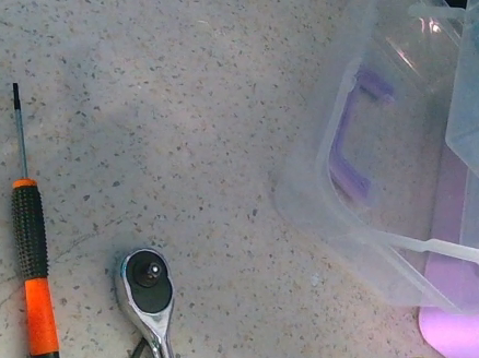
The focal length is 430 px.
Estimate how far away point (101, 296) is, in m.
0.208
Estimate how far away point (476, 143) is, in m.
0.197
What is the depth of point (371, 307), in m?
0.309
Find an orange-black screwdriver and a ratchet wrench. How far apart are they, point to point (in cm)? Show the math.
Orange-black screwdriver: pixel (27, 211), depth ≈ 19.0 cm
Ratchet wrench: pixel (144, 282), depth ≈ 20.5 cm
Difference across the image ≈ 6.1 cm
Depth difference = 20.5 − 19.0 = 1.5 cm
Straight-line distance = √(difference across the image² + depth difference²) = √(6.1² + 1.5²) = 6.3 cm
